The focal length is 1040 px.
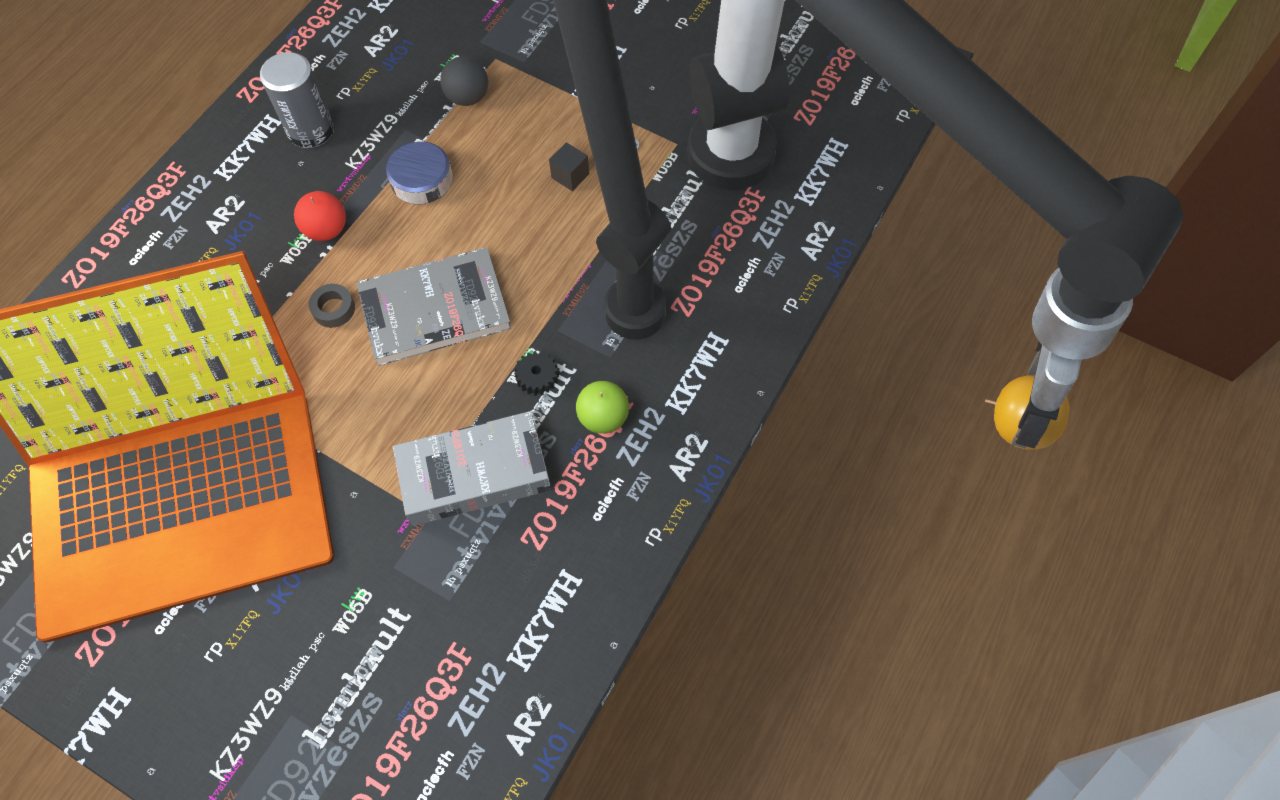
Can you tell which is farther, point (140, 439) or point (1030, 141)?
point (140, 439)

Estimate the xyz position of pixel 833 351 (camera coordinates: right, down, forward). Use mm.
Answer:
(408, -102, 2189)

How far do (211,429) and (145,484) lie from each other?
0.096 meters

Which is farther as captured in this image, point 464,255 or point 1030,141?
point 464,255

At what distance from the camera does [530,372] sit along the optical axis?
50.42 inches

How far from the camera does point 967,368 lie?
2.170m

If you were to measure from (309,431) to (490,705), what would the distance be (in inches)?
15.67

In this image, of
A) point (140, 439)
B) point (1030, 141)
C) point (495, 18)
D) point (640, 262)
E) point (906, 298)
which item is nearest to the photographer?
point (1030, 141)

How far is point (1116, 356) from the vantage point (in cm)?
218.0

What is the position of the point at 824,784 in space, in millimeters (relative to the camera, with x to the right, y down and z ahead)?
(323, 673, 1821)

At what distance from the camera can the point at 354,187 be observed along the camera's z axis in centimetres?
142.5

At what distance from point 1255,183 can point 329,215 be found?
4.866ft

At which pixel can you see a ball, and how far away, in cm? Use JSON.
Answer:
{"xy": [464, 81], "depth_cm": 142.9}

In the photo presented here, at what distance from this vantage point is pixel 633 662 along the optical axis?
1914mm

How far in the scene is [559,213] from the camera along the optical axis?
4.605 ft

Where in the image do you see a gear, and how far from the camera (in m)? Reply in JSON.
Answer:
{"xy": [536, 380], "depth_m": 1.276}

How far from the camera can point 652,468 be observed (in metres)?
1.244

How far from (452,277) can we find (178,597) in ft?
1.641

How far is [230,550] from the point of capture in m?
1.191
